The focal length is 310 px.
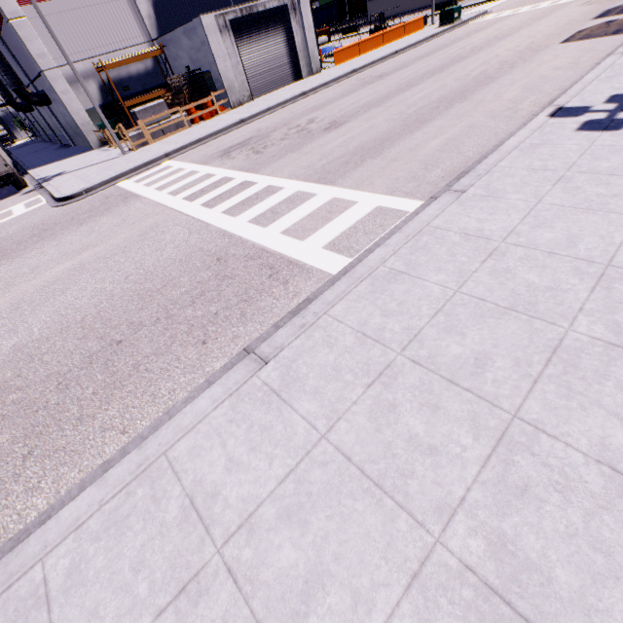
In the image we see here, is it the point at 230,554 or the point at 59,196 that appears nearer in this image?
the point at 230,554

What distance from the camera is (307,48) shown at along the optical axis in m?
23.7

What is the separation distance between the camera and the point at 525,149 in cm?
673

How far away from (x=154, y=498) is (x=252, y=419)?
1.19m

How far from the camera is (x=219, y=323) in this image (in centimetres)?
532

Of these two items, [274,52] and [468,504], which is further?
[274,52]

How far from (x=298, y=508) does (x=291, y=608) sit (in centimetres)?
64

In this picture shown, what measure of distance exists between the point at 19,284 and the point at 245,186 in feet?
22.9

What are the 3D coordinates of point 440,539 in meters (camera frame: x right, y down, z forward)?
(0.98, 1.73, 2.37)

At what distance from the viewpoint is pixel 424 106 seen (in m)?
11.9

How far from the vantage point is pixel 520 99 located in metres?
9.91

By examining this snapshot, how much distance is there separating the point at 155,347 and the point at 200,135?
1635 centimetres

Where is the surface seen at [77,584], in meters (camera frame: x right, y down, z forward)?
(-2.05, 2.39, 2.73)

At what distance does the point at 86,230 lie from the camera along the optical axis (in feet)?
35.4

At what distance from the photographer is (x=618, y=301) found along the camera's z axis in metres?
3.49

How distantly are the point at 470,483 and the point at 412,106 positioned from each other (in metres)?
13.9

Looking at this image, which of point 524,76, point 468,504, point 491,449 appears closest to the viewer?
point 468,504

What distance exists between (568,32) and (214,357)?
74.9 ft

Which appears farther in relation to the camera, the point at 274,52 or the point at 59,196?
the point at 274,52

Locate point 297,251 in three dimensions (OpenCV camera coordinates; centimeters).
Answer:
(-29, -123, 643)

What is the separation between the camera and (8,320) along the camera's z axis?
7262 millimetres

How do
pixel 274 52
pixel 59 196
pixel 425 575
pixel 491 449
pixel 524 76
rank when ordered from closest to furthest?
pixel 425 575 < pixel 491 449 < pixel 524 76 < pixel 59 196 < pixel 274 52

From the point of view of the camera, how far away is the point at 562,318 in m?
3.50
